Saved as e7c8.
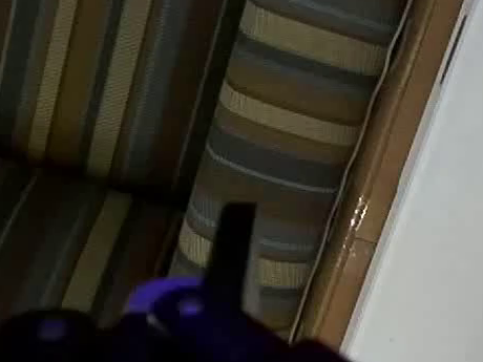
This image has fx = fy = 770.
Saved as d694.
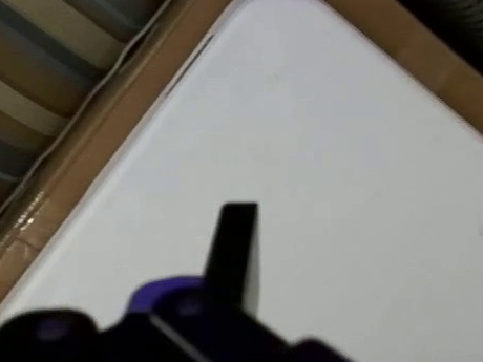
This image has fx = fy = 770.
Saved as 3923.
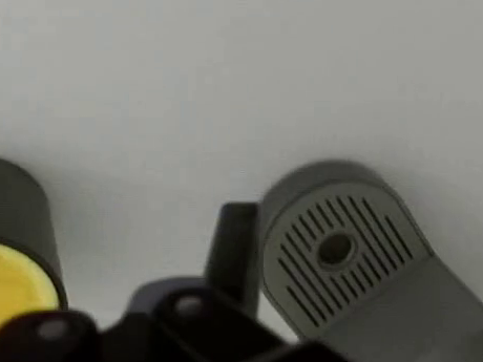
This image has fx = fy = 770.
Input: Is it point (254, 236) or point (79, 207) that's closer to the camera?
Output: Point (254, 236).
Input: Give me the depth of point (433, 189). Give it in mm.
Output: Roughly 525 millimetres.
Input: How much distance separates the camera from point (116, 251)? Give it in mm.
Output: Roughly 485 millimetres.
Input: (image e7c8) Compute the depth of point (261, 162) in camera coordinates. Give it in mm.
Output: Roughly 649 millimetres.
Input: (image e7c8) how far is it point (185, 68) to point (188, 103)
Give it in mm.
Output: Roughly 39 millimetres.
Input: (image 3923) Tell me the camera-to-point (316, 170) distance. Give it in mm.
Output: Roughly 492 millimetres.
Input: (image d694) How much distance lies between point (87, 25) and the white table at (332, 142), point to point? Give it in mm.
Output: Roughly 197 millimetres.
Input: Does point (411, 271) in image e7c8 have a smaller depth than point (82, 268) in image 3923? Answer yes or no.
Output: No.
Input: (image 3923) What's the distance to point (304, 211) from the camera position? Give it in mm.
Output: Roughly 479 millimetres.
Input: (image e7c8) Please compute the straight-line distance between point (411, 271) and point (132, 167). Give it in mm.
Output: Roughly 388 millimetres.
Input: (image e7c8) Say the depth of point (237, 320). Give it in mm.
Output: Roughly 114 millimetres.
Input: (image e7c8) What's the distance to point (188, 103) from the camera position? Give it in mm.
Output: Roughly 865 millimetres.
